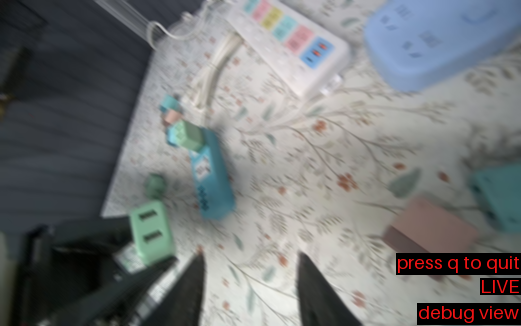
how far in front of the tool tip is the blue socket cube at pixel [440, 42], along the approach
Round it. 12 cm.
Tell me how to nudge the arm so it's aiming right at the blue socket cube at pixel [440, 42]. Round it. 17 cm to the right, then 10 cm up.
